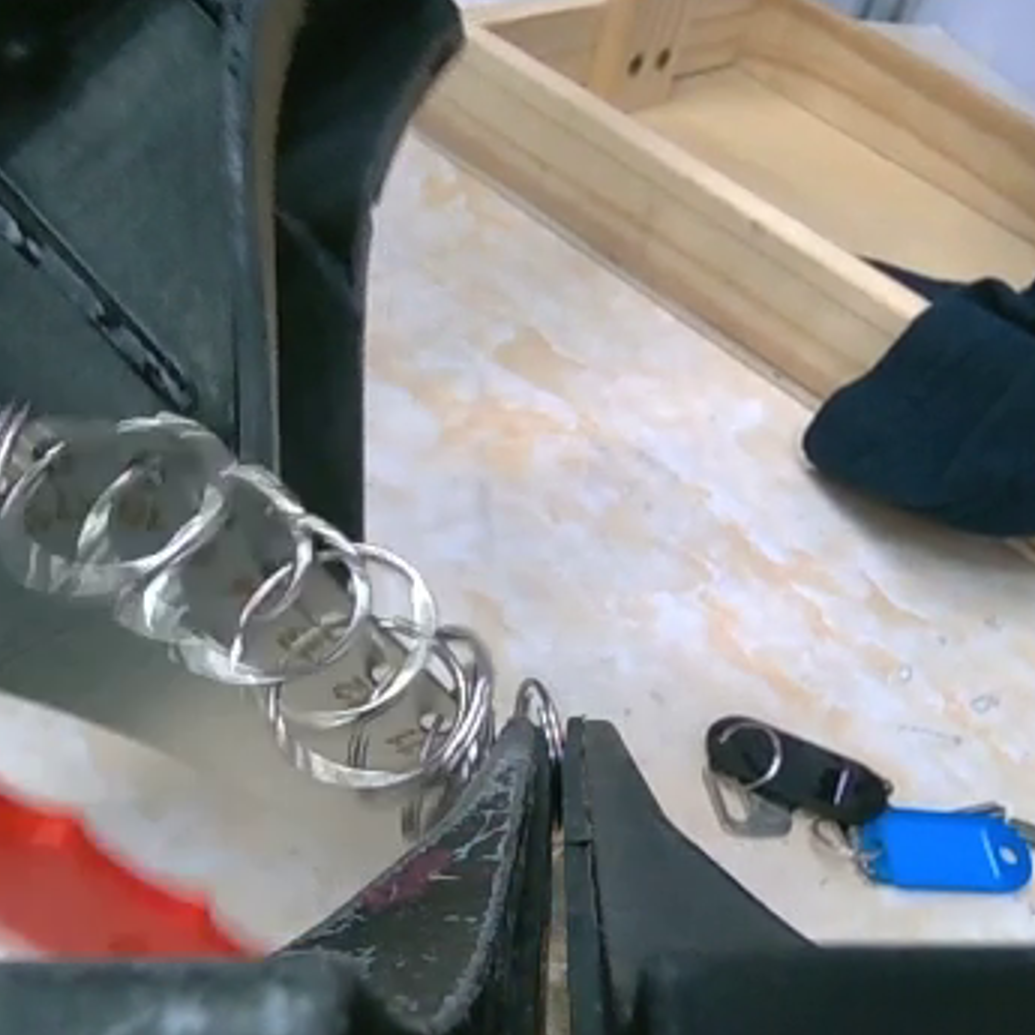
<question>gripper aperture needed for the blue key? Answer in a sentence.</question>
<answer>Edge to edge, the blue key spans 2 centimeters.</answer>
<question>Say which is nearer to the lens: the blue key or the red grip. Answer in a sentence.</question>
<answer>Of the blue key and the red grip, the lower depth value goes to the red grip.</answer>
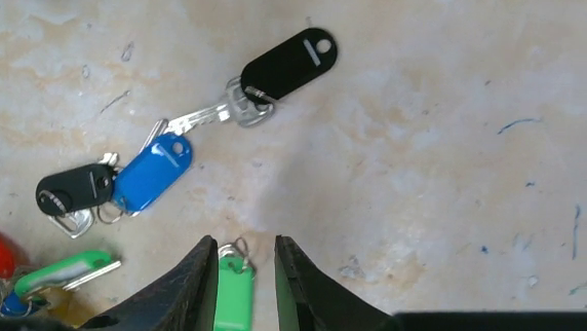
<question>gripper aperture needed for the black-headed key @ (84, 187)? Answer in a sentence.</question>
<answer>Edge to edge, the black-headed key @ (84, 187) spans 2 centimeters.</answer>
